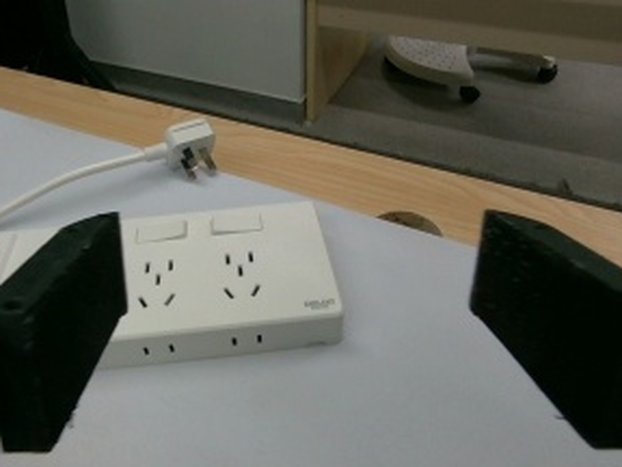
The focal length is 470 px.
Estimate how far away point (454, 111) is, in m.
1.575
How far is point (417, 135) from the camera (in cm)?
147.9
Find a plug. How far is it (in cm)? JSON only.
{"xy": [186, 137], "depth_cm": 33.7}
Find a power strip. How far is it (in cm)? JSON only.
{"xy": [232, 288], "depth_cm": 24.0}
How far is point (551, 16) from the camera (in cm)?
106.1
